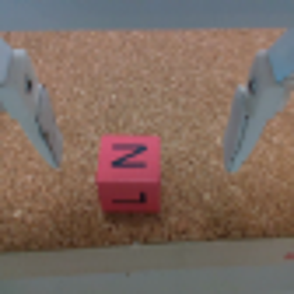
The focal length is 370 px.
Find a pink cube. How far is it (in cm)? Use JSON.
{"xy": [127, 176], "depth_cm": 19.5}
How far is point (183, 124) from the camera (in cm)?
26.5
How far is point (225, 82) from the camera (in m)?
0.294
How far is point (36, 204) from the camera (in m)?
0.225
